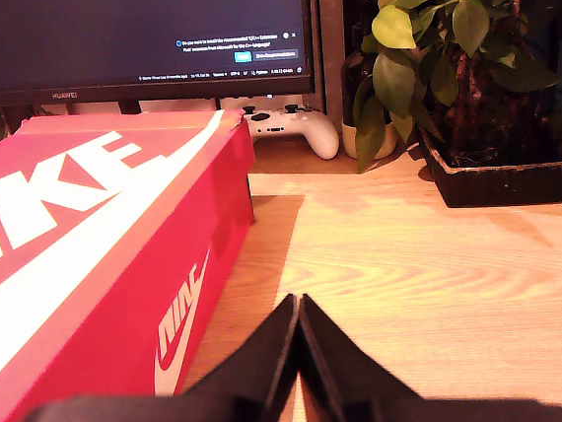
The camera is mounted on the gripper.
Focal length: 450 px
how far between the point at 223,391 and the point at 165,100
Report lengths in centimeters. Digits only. 43.3
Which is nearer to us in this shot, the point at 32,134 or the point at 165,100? point at 32,134
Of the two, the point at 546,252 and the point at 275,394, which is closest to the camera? point at 275,394
